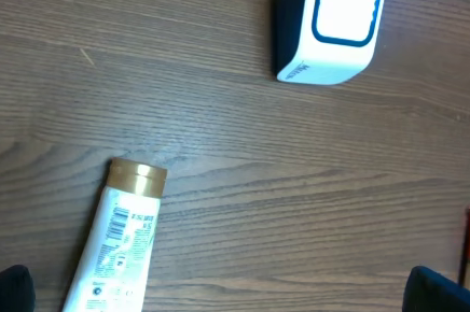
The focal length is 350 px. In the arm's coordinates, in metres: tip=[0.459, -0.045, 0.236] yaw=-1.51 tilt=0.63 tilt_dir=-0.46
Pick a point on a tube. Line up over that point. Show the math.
Tube: at (102, 306)
Going straight down, the gripper lands at: (126, 221)
Gap right in the image ~ -0.015 m
Gap up in the image ~ -0.069 m
Image right, in the arm's axes = (cos(yaw), sin(yaw)) = (cos(-1.51), sin(-1.51)) = (0.061, -0.998)
Image up, in the arm's axes = (-sin(yaw), cos(yaw)) = (0.998, 0.061)
Move = gap right * image right + gap up * image up = -0.015 * (0.061, -0.998) + (-0.069) * (0.998, 0.061) = (-0.070, 0.011) m
New position = tip + move = (0.459, -0.045) + (-0.070, 0.011) = (0.389, -0.034) m
Distance to move = sqrt((-0.070)**2 + 0.011**2) = 0.071 m
Lined up to begin with (within 0.02 m)? 0.071 >= 0.02, so no
